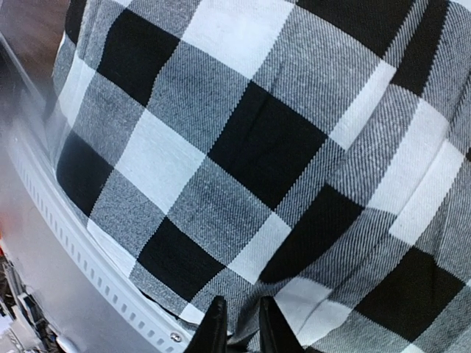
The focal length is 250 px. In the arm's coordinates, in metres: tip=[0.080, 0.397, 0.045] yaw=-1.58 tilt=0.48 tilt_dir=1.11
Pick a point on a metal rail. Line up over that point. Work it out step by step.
Metal rail: at (74, 243)
Where the gripper would land: (263, 279)
Offset right in the picture: about -0.188 m
Offset up in the picture: about -0.030 m (measured in the arm's xy plane; from this camera angle, the point appears above the landing spot)
Picture right, in the arm's axes = (cos(yaw), sin(yaw)) = (cos(-1.58), sin(-1.58)) = (-0.009, -1.000)
Picture up, in the arm's axes = (-sin(yaw), cos(yaw)) = (1.000, -0.009)
Move = offset right * picture right + offset up * picture up = -0.188 * (-0.009, -1.000) + (-0.030) * (1.000, -0.009) = (-0.028, 0.188) m
Target = tip + move = (0.080, 0.397) + (-0.028, 0.188) = (0.052, 0.585) m
Distance to move = sqrt((-0.028)^2 + 0.188^2) = 0.190 m
Already lined up (within 0.02 m)? 0.190 >= 0.02, so no
